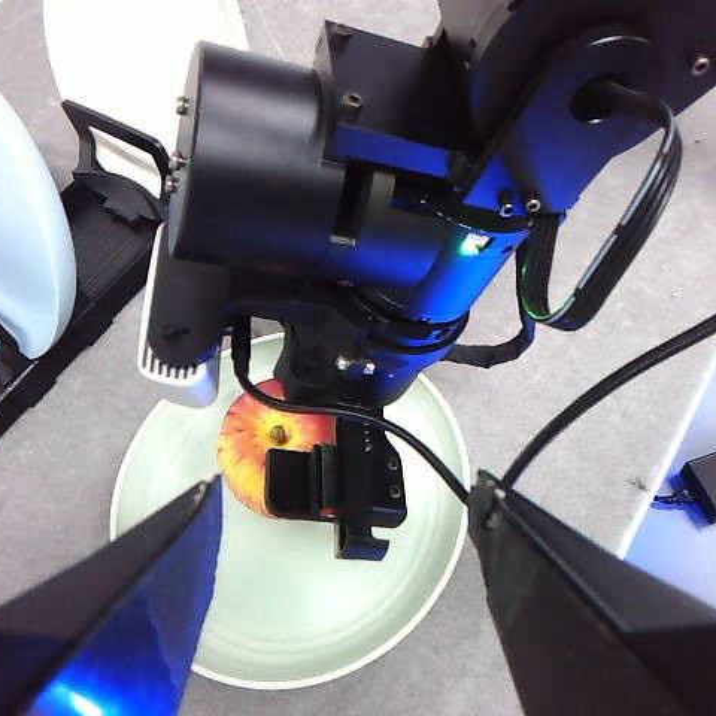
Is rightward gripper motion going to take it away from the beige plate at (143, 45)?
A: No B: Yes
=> B: Yes
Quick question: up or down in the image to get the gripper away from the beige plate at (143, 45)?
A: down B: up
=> A: down
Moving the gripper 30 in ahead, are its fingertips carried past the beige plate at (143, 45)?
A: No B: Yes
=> B: Yes
